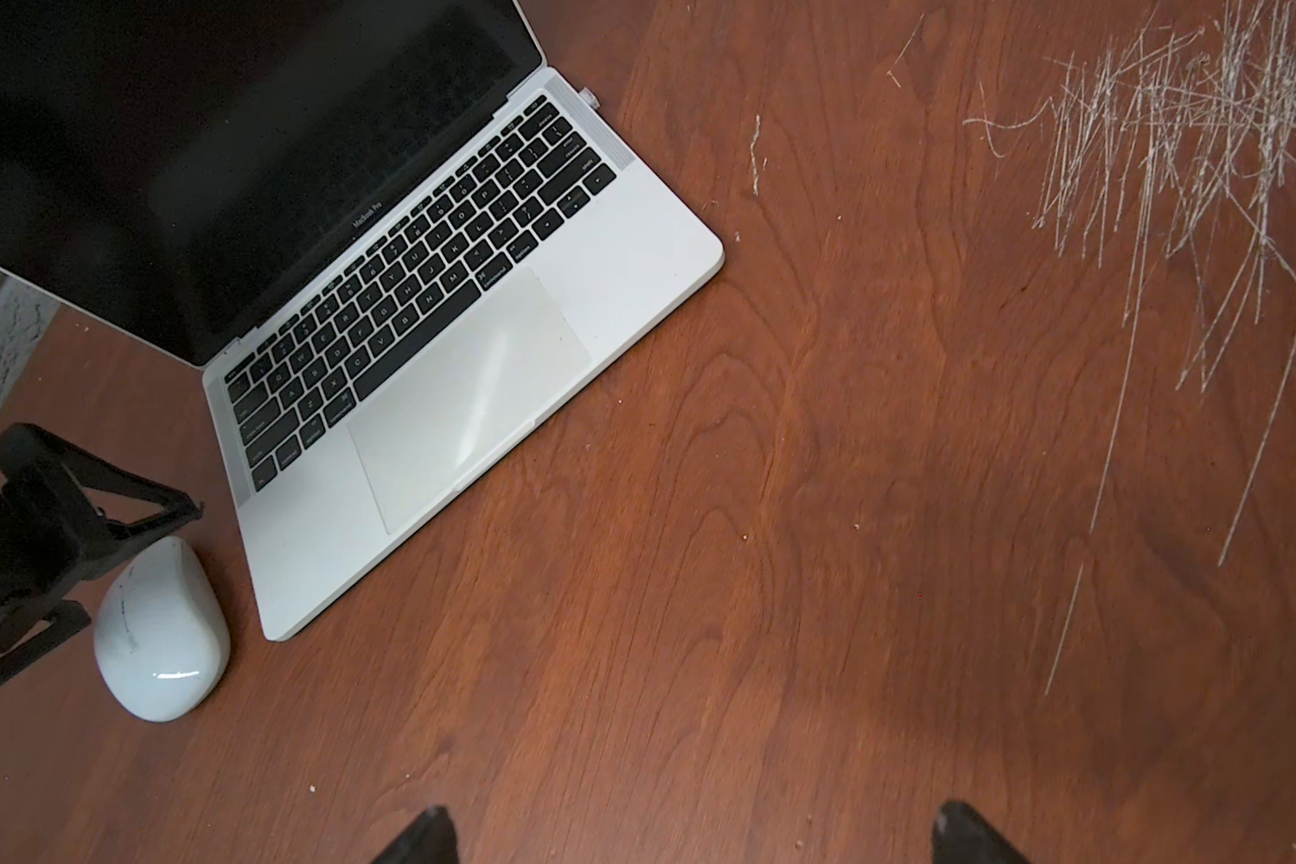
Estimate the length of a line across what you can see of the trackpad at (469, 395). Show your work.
Real size ≈ 13.8 cm
Opposite edges: (370, 484), (561, 315)
Size in the image = √((561 − 370)² + (484 − 315)²) = 255 px
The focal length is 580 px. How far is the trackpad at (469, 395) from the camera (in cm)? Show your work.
Distance = focal length × real size / size in the image = 580 × 13.8 / 255 = 31.4 cm
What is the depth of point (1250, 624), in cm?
19.3
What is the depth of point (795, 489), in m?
0.26
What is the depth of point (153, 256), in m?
0.34
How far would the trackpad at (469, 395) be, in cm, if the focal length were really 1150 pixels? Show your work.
Distance = focal length × real size / size in the image = 1150 × 13.8 / 255 = 62.2 cm
